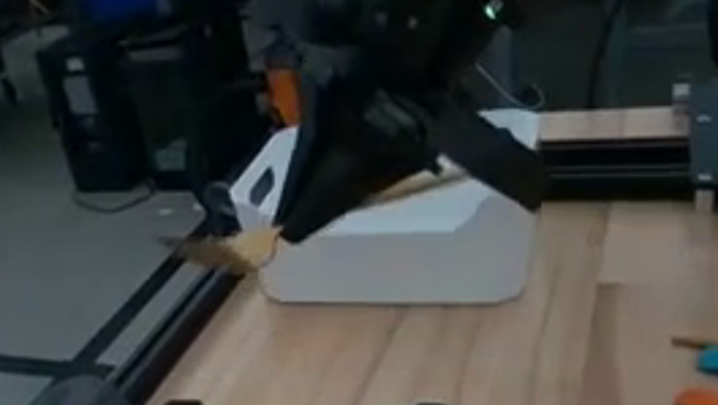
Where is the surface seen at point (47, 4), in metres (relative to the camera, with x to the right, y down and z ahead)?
(-1.380, -0.878, 3.856)

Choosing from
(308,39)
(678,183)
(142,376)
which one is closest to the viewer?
(308,39)

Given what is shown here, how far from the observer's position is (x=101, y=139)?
9.968 feet

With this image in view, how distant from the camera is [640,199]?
0.68 metres

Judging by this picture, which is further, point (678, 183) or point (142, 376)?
point (678, 183)

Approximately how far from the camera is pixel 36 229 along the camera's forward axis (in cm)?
288.5

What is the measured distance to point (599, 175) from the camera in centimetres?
68.6

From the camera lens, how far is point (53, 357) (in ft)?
7.05

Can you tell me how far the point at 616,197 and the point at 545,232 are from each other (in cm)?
6.7

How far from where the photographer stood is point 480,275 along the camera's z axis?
570mm

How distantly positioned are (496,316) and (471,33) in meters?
0.23

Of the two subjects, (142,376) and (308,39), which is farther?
(142,376)

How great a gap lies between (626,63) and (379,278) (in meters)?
2.93

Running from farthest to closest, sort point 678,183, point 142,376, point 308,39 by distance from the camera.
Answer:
1. point 678,183
2. point 142,376
3. point 308,39

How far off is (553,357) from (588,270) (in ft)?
0.33

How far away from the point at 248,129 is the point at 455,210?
8.275ft

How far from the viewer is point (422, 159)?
0.39 meters

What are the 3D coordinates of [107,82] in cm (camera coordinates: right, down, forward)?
(-85.4, -40.4, 295.4)

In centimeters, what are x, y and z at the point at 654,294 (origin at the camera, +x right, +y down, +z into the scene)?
(17.8, 5.8, 56.1)

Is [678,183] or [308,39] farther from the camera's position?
[678,183]

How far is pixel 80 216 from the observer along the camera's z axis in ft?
9.69

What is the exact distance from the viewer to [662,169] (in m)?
0.68

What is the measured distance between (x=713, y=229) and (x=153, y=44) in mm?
2504
